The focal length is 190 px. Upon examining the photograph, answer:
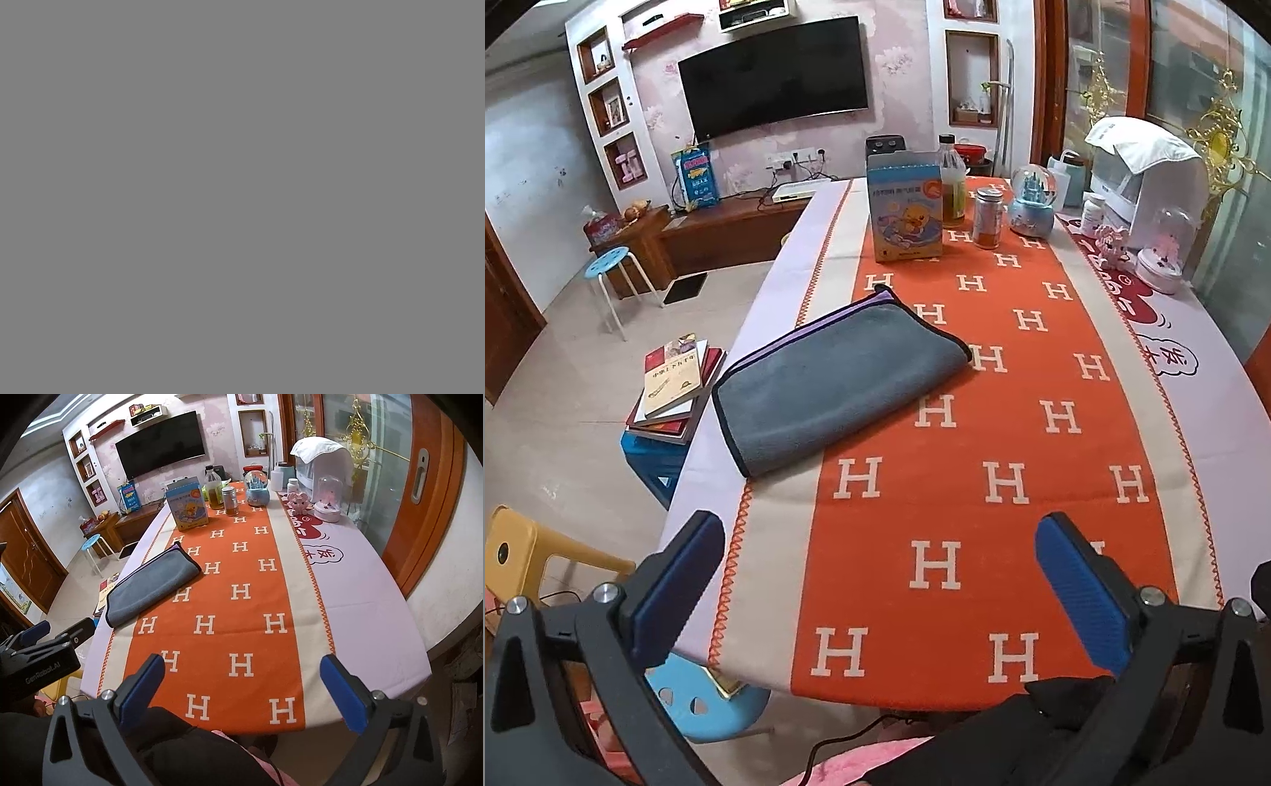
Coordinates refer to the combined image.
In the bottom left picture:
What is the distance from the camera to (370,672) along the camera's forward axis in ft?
0.91

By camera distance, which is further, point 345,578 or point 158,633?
point 345,578

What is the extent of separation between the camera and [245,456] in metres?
1.67

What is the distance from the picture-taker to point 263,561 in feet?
1.60

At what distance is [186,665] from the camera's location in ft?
1.11

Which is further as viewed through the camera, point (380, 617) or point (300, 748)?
point (300, 748)

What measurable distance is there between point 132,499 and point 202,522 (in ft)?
7.16

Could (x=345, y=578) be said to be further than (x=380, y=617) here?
Yes

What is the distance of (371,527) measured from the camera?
0.65 meters

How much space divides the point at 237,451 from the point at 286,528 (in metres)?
1.83

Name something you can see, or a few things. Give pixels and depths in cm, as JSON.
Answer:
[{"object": "towel", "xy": [153, 592], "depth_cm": 45.3}]

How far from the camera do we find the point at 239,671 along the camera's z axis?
322 millimetres

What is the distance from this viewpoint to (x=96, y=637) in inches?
15.86

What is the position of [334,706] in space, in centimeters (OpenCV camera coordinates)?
(16.1, 18.2, 25.4)

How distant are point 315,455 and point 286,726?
79.8 centimetres

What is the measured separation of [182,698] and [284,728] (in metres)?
0.19

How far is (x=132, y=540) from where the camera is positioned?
7.151ft

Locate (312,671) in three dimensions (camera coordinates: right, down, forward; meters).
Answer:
(0.129, 0.127, 0.302)
